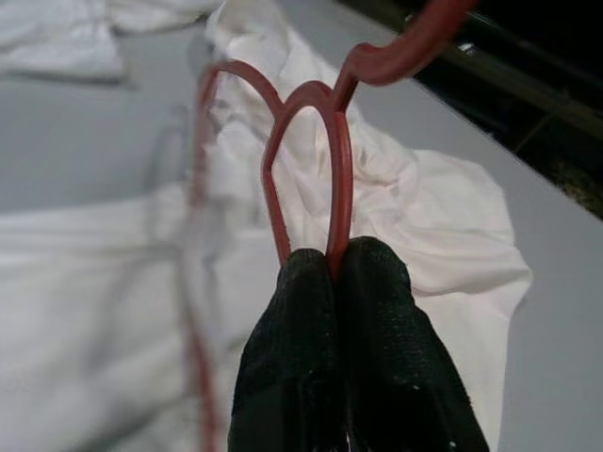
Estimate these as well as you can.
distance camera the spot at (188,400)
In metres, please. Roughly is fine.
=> around 0.14 metres
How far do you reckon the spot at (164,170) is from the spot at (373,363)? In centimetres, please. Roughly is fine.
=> around 21 centimetres
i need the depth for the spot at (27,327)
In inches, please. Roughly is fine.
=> around 5 inches
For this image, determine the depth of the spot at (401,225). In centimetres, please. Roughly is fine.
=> around 29 centimetres
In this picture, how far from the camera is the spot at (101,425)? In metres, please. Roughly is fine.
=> around 0.12 metres
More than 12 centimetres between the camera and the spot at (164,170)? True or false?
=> true
